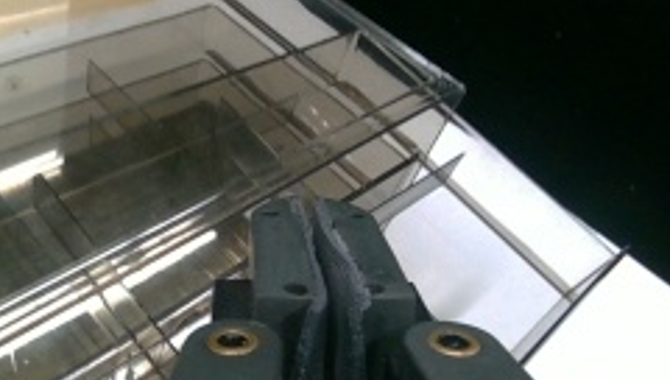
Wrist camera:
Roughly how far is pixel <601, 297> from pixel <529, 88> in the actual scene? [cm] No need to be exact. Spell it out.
fifty-seven centimetres
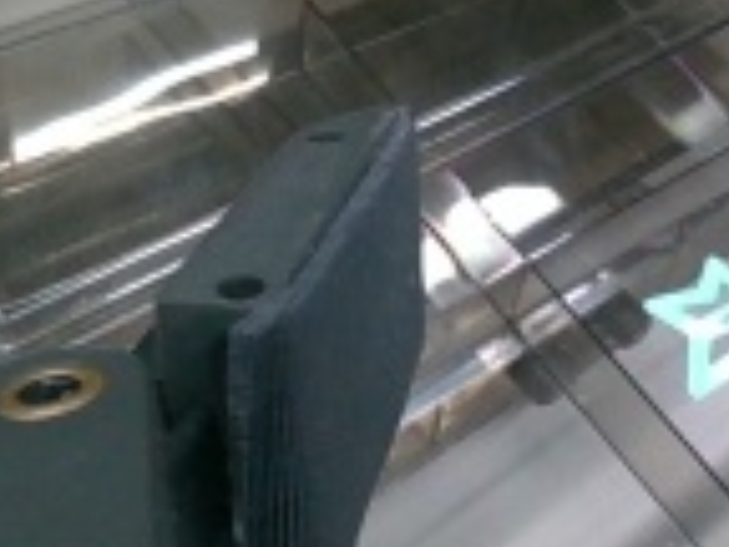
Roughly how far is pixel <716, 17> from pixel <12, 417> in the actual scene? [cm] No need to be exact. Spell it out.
fifteen centimetres
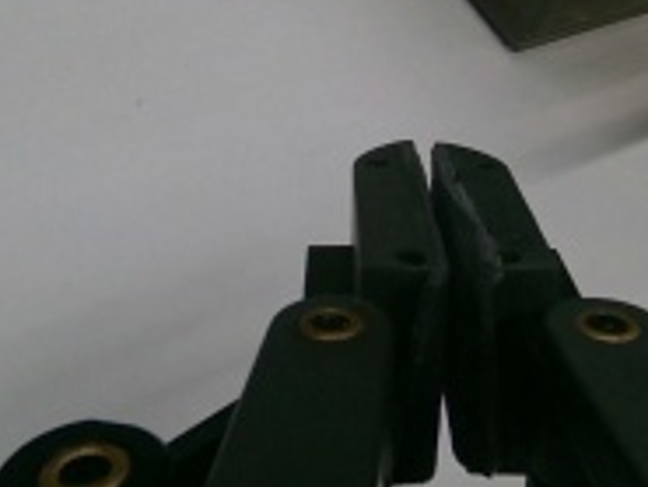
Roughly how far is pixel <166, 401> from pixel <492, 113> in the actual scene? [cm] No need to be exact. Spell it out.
fourteen centimetres
